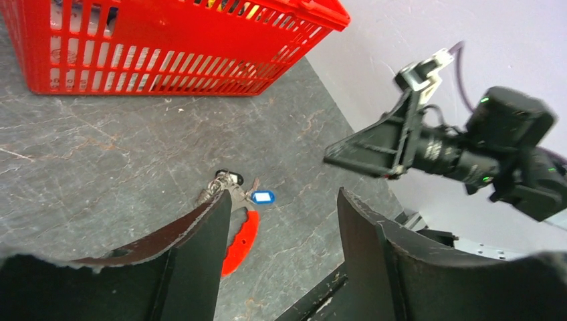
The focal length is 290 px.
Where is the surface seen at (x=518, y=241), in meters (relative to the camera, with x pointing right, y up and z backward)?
(0.538, -0.189, -0.668)

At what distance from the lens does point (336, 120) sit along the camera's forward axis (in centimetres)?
79.8

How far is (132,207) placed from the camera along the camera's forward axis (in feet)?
1.149

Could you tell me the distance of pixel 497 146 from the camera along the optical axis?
321mm

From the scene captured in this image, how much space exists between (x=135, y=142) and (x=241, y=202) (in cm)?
17.4

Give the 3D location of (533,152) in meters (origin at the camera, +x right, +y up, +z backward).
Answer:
(0.280, 0.009, -0.326)

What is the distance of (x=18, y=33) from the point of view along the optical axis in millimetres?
284

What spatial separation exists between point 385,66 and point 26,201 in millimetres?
796

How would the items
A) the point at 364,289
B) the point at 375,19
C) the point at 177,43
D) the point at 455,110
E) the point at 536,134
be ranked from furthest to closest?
the point at 375,19 → the point at 455,110 → the point at 177,43 → the point at 536,134 → the point at 364,289

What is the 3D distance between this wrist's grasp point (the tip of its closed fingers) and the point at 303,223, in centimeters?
37.9

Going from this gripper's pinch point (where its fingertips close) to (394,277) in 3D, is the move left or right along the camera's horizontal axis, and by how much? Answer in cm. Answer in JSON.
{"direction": "right", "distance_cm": 2.8}

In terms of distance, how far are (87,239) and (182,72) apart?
25.2 cm

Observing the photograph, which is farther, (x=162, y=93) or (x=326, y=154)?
(x=162, y=93)

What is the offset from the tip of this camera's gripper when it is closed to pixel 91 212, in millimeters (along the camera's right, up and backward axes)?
(-219, -39, -173)

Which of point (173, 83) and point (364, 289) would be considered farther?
point (173, 83)

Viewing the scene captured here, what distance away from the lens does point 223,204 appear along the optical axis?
0.416ft

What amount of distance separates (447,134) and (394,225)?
0.998 ft

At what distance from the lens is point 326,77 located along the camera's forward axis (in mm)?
911

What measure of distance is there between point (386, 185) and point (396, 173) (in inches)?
18.68

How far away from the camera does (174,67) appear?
16.02 inches

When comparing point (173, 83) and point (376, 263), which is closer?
point (376, 263)

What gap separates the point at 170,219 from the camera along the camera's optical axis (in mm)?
371

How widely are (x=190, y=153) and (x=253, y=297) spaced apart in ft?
0.752

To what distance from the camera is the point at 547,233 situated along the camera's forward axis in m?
0.631

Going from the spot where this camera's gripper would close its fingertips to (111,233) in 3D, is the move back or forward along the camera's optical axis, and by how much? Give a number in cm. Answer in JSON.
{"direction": "forward", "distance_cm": 17.3}

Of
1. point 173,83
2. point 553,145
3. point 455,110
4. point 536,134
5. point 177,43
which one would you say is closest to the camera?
point 536,134

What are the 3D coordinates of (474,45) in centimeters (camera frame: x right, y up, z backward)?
(43.1, 26.7, -66.1)
